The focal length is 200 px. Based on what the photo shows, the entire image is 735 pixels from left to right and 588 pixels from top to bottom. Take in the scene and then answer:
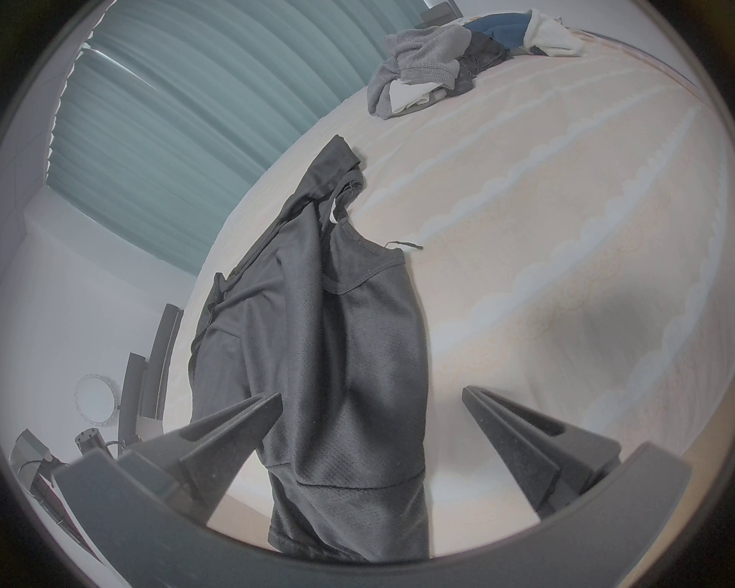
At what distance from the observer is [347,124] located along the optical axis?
1.380 feet

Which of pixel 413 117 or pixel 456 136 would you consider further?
pixel 413 117

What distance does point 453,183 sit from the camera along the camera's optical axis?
0.461 feet

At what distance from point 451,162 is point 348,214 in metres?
0.114

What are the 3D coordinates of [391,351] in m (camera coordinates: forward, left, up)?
(0.113, -0.014, -0.034)

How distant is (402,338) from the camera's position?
112 millimetres

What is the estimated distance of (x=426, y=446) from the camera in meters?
0.082

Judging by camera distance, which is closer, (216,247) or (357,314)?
(357,314)

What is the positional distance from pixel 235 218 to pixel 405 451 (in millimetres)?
1114

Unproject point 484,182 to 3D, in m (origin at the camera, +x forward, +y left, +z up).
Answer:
(0.125, -0.089, 0.085)

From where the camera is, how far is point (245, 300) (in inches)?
11.09

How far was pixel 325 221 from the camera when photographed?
213 millimetres

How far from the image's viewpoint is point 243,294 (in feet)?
0.925

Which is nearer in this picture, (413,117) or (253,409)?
(253,409)

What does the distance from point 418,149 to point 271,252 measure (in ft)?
0.803

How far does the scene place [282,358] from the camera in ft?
0.557

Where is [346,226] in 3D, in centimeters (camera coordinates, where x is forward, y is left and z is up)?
(19.0, 2.1, 6.7)

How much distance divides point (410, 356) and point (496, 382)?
0.151ft

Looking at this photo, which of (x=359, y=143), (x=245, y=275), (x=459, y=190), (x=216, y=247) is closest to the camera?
(x=459, y=190)

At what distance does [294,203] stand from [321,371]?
24.2cm

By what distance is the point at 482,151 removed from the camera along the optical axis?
0.444ft

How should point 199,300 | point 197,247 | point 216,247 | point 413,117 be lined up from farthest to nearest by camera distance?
point 197,247
point 216,247
point 199,300
point 413,117

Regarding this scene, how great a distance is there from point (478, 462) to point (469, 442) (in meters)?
0.011
